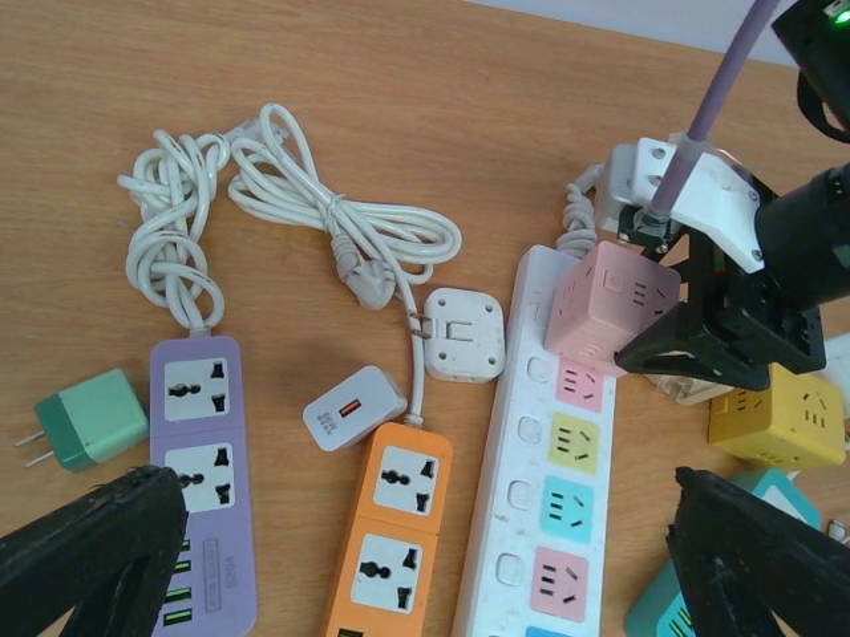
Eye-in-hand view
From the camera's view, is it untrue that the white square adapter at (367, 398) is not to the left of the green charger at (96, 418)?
No.
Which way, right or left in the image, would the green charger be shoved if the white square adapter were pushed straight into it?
Left.
